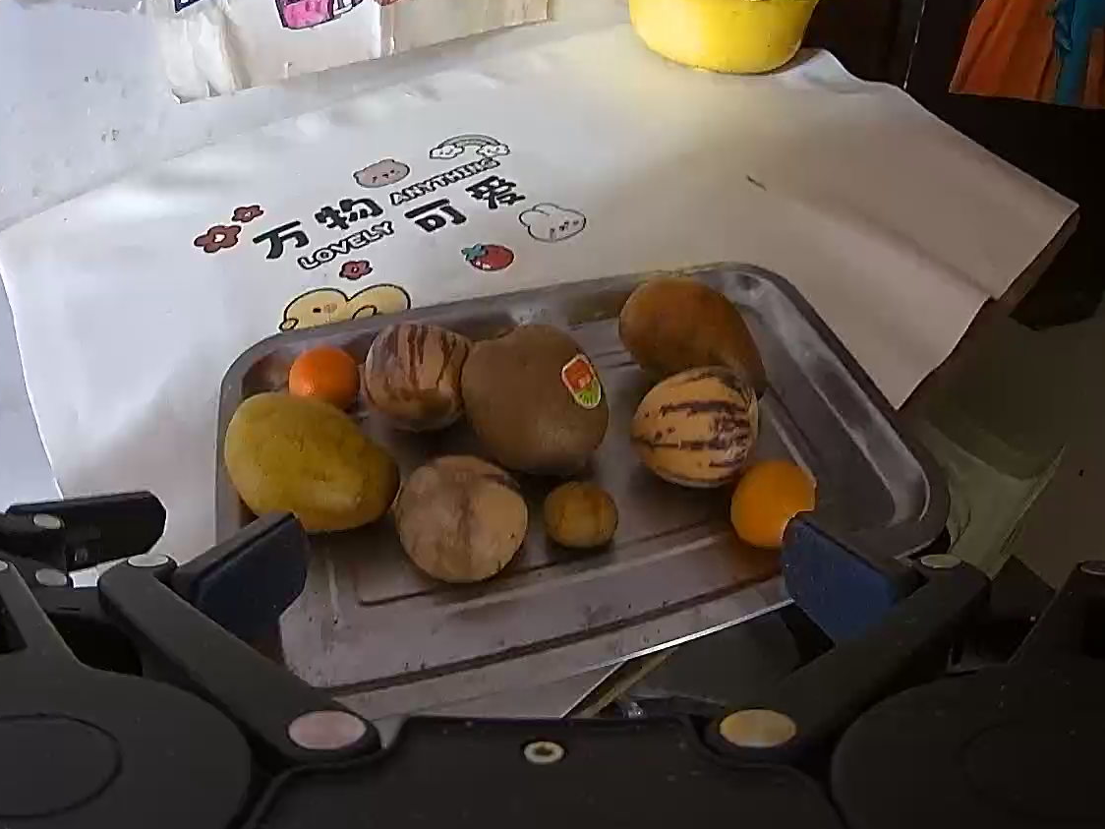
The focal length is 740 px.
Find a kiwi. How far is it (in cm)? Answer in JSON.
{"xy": [533, 393], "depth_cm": 29.1}
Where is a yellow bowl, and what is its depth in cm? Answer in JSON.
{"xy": [702, 25], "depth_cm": 59.3}
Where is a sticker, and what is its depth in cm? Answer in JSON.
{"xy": [582, 380], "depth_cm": 29.6}
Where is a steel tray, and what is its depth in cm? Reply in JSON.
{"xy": [390, 637], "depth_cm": 25.7}
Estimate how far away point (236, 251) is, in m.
0.434
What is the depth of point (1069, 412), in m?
1.160
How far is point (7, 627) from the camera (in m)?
0.066
